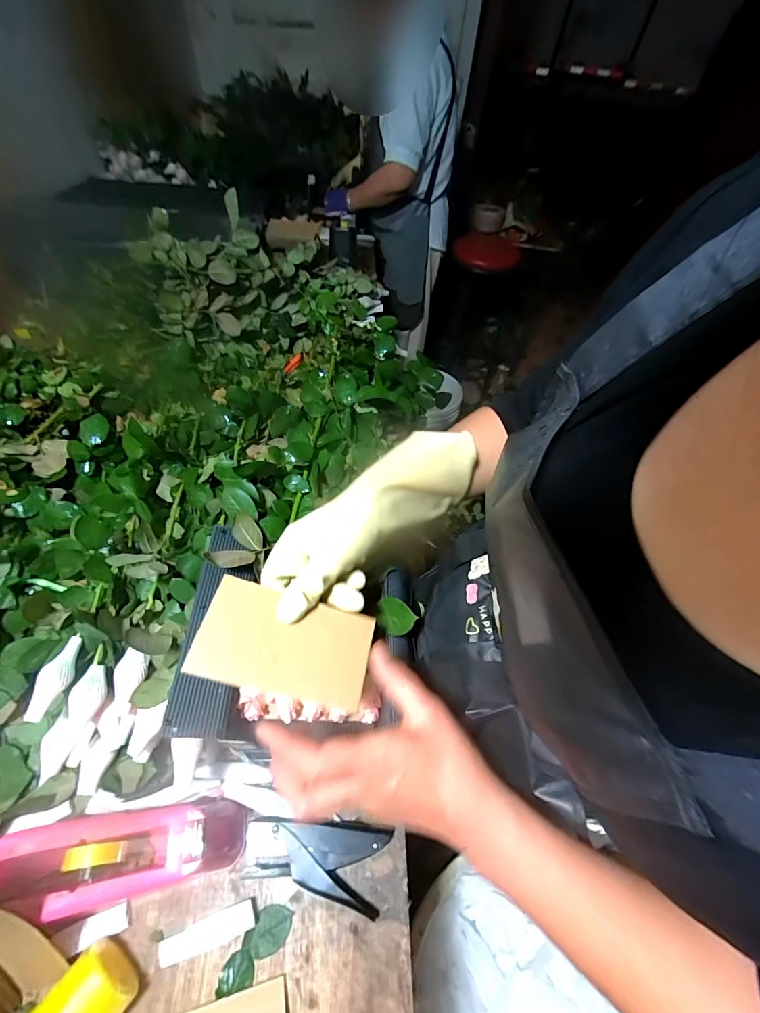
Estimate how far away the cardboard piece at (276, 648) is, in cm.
33.6
